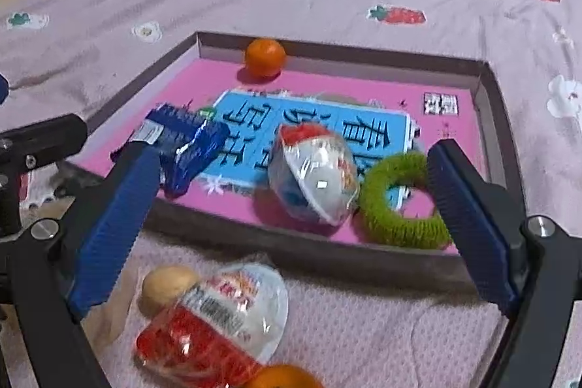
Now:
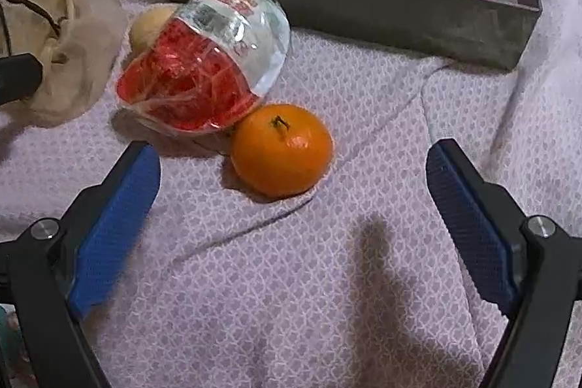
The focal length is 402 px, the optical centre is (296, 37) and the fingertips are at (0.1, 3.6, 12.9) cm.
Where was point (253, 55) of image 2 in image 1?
[255, 338]
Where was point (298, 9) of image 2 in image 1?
[298, 262]
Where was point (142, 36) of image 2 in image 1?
[155, 295]
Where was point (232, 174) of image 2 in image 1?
out of view
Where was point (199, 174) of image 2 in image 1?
out of view
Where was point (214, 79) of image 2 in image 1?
[222, 362]
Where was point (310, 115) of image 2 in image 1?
[307, 374]
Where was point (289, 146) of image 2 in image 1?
out of view
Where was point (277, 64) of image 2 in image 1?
[278, 334]
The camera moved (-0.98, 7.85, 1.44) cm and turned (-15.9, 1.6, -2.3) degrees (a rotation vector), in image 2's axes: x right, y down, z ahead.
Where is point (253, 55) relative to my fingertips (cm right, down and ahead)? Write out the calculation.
Same point in image 1: (255, 338)
Lens distortion: too large to triangulate
Depth by eye ≈ 15.1 cm
Right of the camera = (x - centre x) × depth / focal length = (253 - 296) × 15.1 / 402 = -1.6 cm
Down from the camera = (y - centre y) × depth / focal length = (55 - 37) × 15.1 / 402 = 0.7 cm
From the fingertips = (right, down, depth) - fingertips = (-1.6, 0.7, 15.1) - (0.1, 3.6, 12.9) = (-1.7, -2.9, 2.2) cm
Between the fingers? no
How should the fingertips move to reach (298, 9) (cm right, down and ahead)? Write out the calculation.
Same point in image 1: (298, 262)
Lens distortion: too large to triangulate
Depth by eye ≈ 20.5 cm
Right of the camera = (x - centre x) × depth / focal length = (298 - 296) × 20.5 / 402 = 0.1 cm
Down from the camera = (y - centre y) × depth / focal length = (9 - 37) × 20.5 / 402 = -1.4 cm
From the fingertips = (right, down, depth) - fingertips = (0.1, -1.4, 20.5) - (0.1, 3.6, 12.9) = (0.0, -5.0, 7.6) cm
Between the fingers? no
